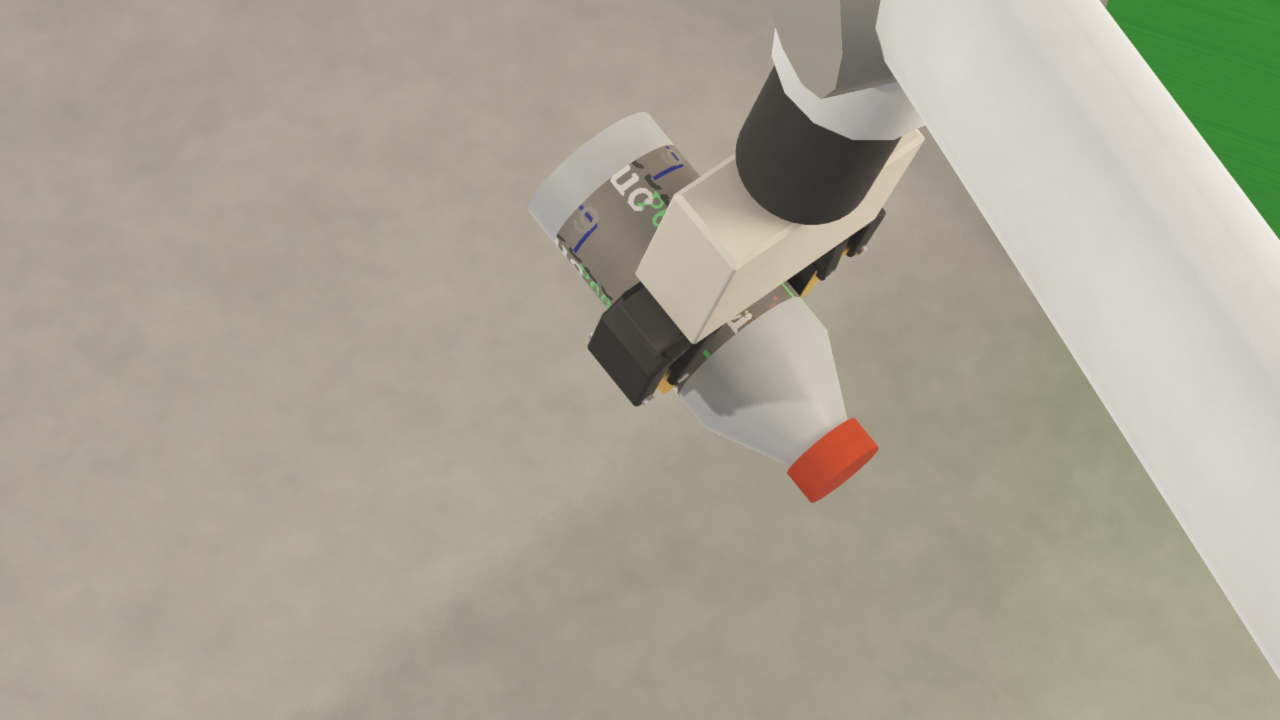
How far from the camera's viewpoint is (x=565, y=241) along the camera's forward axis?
3.925ft

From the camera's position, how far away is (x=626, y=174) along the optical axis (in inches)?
46.60

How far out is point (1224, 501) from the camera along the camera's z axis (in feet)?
2.448

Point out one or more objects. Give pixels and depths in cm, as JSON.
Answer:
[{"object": "bottle", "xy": [751, 355], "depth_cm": 116.9}]

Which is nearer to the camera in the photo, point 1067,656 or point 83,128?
point 1067,656

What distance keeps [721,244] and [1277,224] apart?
146.8cm

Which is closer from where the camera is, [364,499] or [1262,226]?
[1262,226]

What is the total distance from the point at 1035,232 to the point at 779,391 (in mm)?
344

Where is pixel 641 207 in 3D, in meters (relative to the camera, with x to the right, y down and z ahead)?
(0.001, -0.052, 1.181)

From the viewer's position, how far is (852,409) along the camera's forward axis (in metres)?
2.549

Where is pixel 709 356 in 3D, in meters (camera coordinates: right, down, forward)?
(0.023, -0.001, 1.173)

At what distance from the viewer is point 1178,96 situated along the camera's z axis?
2.438m

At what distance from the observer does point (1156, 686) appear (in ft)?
7.775

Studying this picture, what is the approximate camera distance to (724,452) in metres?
2.520

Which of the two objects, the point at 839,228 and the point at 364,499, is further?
the point at 364,499

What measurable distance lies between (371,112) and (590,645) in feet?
1.882

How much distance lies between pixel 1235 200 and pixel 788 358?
0.369 meters

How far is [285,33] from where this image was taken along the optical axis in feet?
9.318
